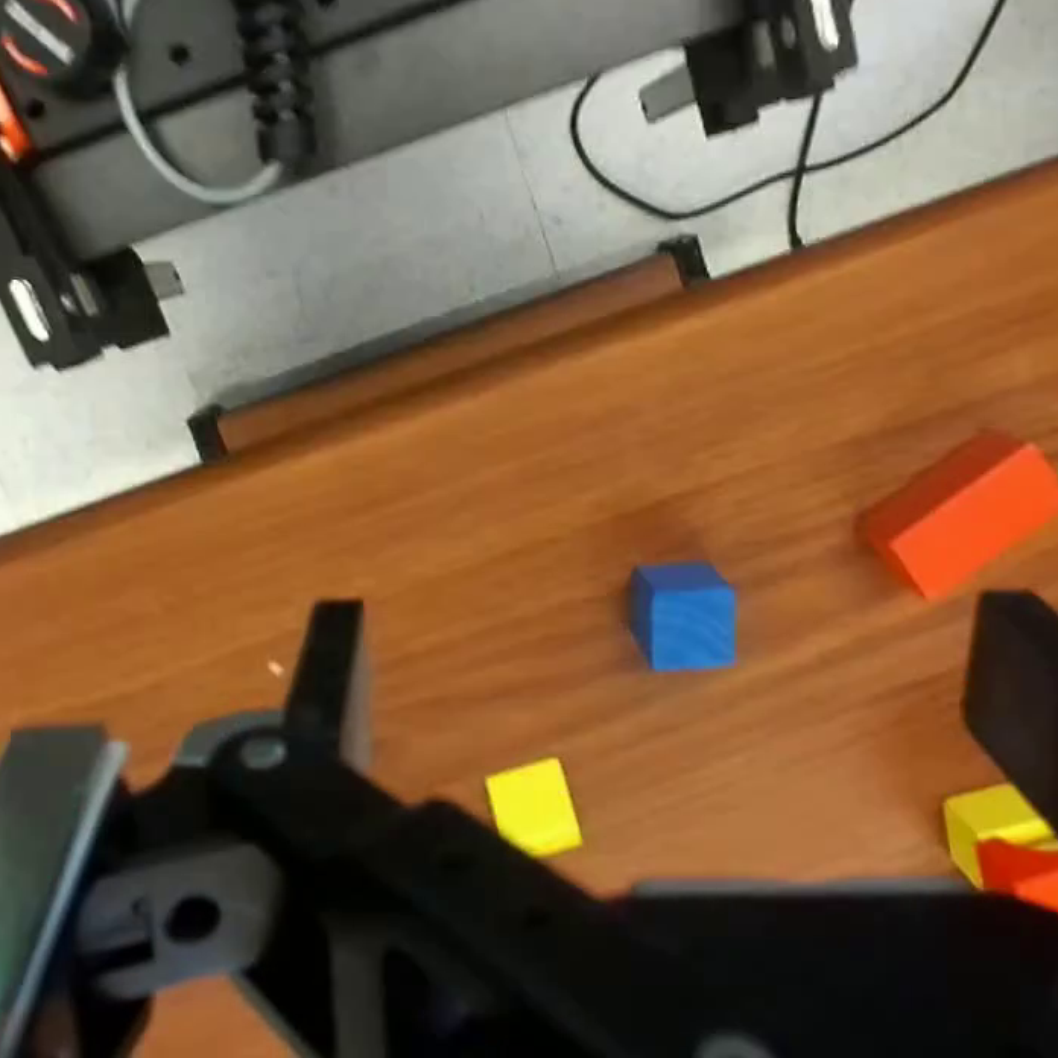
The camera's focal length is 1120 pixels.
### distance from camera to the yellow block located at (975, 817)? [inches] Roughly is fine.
18 in

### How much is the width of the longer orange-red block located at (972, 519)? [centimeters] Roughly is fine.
4 cm

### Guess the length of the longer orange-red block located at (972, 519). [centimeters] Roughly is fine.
7 cm

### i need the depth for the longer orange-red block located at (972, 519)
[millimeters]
401 mm

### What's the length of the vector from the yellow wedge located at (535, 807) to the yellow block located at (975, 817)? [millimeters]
177 mm

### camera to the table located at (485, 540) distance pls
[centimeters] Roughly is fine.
42 cm

